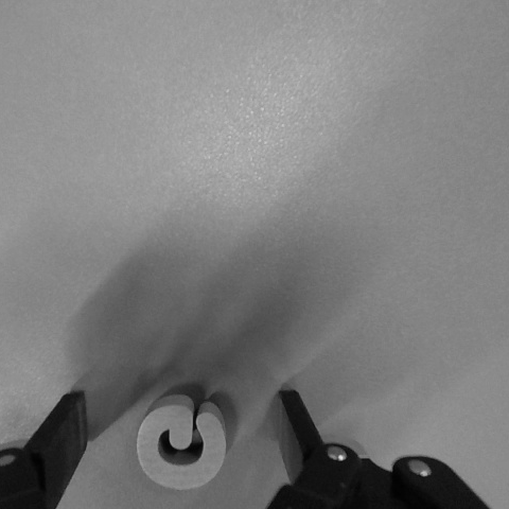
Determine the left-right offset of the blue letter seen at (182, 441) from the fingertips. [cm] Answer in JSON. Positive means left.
{"left_cm": -0.2}
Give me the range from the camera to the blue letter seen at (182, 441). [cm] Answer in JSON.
{"result_cm": 14.4}
